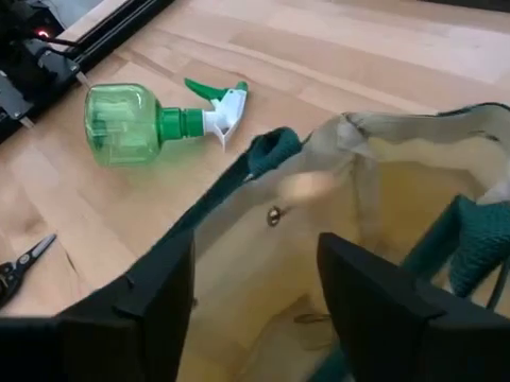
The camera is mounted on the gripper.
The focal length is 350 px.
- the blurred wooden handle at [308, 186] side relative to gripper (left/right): right
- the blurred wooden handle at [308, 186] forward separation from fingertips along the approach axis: 5.8cm
